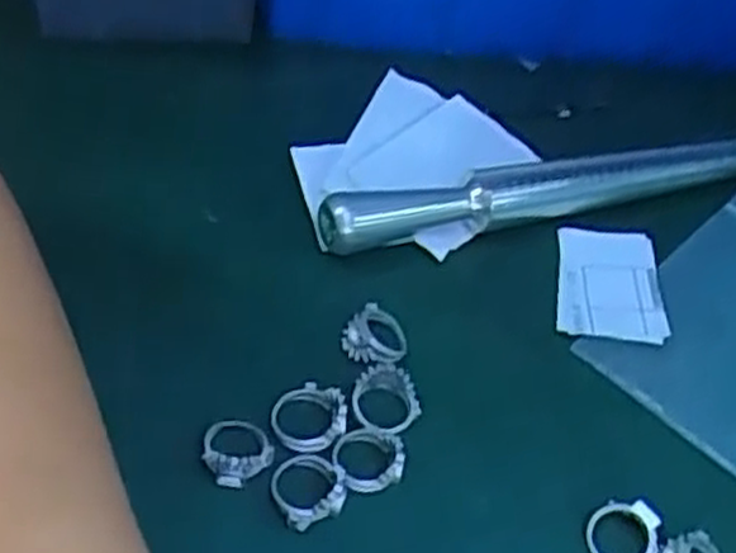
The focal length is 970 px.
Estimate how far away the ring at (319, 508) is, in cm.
29.5
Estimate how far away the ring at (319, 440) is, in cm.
30.8
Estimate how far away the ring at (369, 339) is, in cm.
33.0
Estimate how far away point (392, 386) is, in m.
0.314
